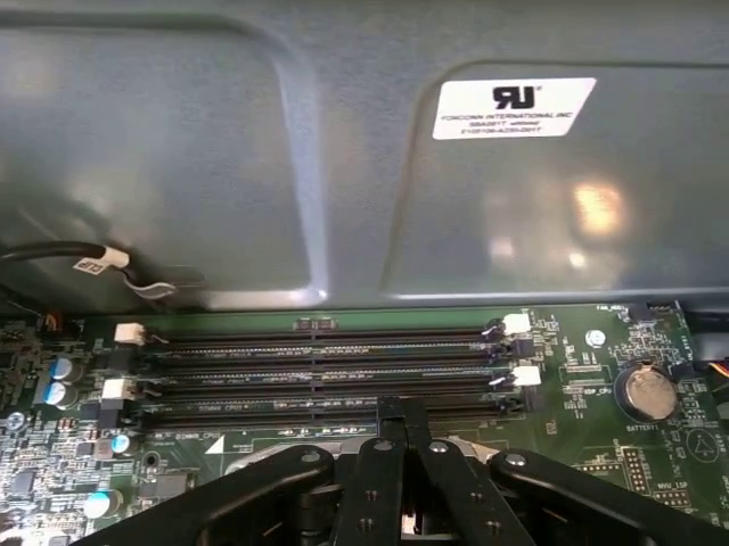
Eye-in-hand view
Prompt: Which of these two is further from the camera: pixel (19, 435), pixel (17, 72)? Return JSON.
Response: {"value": "pixel (19, 435)"}

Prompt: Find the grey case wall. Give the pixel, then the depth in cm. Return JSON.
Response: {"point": [343, 171], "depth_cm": 11}

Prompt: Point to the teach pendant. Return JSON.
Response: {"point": null}

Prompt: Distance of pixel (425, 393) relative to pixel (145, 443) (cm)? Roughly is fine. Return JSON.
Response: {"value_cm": 11}

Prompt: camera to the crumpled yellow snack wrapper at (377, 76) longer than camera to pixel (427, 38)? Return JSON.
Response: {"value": null}

